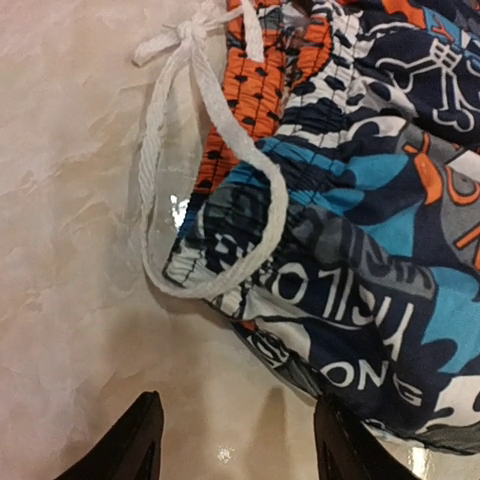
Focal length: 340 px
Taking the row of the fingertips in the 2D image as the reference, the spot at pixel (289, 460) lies below it.
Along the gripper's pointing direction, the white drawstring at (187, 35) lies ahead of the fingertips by 114 mm.
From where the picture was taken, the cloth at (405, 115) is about 132 mm away.
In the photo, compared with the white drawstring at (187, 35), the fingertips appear lower.
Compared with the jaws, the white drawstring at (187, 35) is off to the left.
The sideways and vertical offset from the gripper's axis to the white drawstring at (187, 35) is 26 mm to the left and 115 mm up.
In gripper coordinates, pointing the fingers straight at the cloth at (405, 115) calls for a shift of 74 mm to the right and 79 mm up.
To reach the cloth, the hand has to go right.
